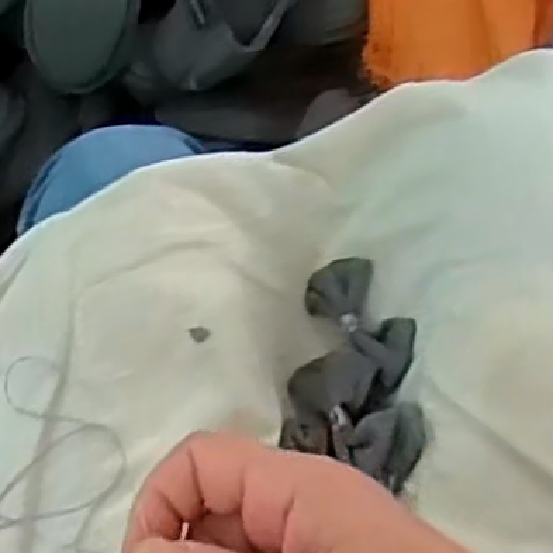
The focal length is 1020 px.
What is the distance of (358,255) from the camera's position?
1.834ft

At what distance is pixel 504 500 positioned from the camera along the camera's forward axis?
0.477 m

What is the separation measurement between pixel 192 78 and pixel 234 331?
406mm

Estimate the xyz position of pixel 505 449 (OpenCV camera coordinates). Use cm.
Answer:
(10.5, 7.9, 48.1)

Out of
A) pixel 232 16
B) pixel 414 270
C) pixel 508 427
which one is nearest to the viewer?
pixel 508 427

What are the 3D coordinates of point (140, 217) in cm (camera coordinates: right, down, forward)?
(-6.7, -2.9, 49.9)

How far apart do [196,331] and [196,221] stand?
0.064 m

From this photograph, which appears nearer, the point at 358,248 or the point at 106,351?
the point at 106,351

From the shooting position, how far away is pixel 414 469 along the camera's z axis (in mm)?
498

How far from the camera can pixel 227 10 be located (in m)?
0.833

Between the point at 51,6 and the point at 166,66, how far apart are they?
0.108m

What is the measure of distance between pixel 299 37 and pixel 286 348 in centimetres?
40.7

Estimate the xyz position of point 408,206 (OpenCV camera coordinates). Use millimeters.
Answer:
(69, -37, 538)

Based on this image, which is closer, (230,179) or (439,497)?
(439,497)

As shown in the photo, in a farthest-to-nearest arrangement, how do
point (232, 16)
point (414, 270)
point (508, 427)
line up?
point (232, 16)
point (414, 270)
point (508, 427)

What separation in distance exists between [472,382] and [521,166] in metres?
0.111

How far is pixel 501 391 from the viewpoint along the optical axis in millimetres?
486

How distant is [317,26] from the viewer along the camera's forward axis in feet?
2.862

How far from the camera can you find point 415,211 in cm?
53.4

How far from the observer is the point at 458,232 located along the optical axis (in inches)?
20.25

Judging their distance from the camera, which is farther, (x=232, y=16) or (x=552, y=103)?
(x=232, y=16)

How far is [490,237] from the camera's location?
1.653ft
